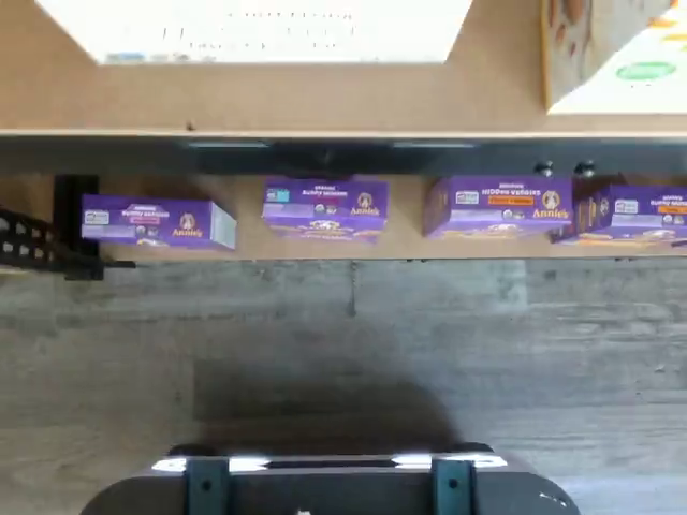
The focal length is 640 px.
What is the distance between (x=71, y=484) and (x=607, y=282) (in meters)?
0.85

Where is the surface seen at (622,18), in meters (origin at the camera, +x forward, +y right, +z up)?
(0.196, 0.081, 0.075)

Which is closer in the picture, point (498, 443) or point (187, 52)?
point (187, 52)

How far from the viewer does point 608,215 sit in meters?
0.73

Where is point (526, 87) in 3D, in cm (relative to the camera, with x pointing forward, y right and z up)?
(26.9, 7.2, 7.5)

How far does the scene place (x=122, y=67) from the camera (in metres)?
0.27

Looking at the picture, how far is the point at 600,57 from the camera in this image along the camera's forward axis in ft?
0.70

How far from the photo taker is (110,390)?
968mm

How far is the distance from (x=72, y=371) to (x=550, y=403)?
28.14 inches

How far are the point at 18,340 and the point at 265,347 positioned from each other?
36.6 centimetres

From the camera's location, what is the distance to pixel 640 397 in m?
0.98

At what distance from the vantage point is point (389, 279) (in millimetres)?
983

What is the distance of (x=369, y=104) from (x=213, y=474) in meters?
0.46

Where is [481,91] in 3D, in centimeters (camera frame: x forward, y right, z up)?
(26.8, 5.3, 7.3)

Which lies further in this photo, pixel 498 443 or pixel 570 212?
pixel 498 443

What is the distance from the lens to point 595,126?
0.885ft

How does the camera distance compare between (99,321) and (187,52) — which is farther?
(99,321)

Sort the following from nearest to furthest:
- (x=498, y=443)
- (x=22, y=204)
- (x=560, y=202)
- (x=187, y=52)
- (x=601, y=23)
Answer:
(x=601, y=23), (x=187, y=52), (x=560, y=202), (x=22, y=204), (x=498, y=443)

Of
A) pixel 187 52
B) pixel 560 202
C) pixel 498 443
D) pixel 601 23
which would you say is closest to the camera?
pixel 601 23

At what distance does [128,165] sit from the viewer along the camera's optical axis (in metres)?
0.32

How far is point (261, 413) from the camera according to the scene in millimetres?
969

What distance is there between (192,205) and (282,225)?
0.12m

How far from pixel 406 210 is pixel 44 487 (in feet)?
2.19
